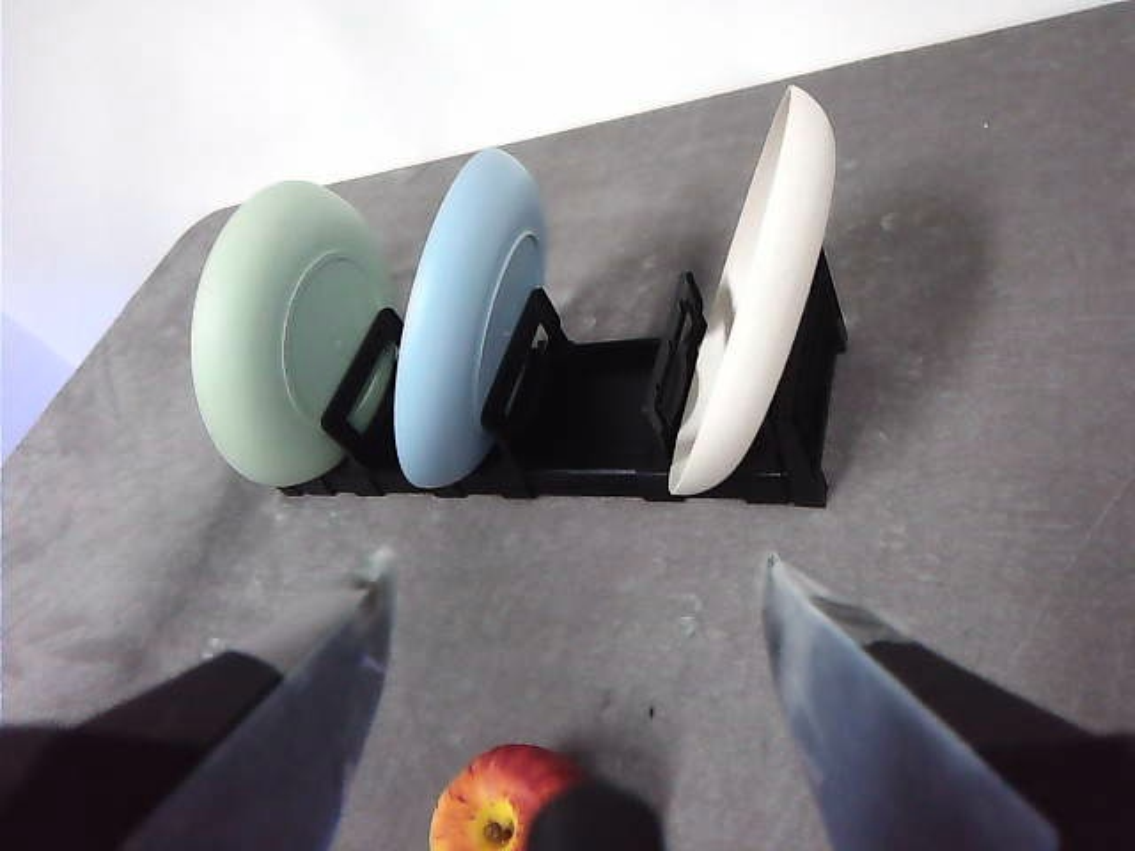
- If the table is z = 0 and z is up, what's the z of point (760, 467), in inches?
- approx. 1.0 inches
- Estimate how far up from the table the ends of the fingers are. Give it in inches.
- approx. 10.2 inches
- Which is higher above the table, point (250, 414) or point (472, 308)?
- point (472, 308)
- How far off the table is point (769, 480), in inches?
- approx. 0.7 inches
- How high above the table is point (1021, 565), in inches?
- approx. 0.0 inches
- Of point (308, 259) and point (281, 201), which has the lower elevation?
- point (308, 259)
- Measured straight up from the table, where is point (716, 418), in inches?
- approx. 4.8 inches
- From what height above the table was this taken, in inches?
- approx. 14.5 inches
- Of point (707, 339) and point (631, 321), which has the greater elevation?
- point (707, 339)
